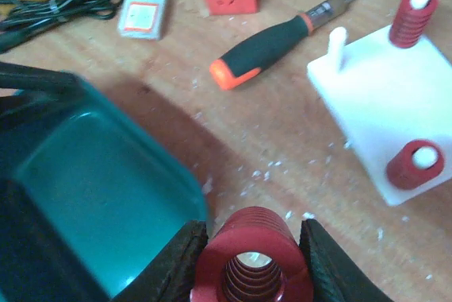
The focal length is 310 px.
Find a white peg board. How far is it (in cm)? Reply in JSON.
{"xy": [392, 95], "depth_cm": 29.4}
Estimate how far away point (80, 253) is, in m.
0.295
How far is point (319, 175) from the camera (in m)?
0.292
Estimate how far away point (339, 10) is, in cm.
34.4
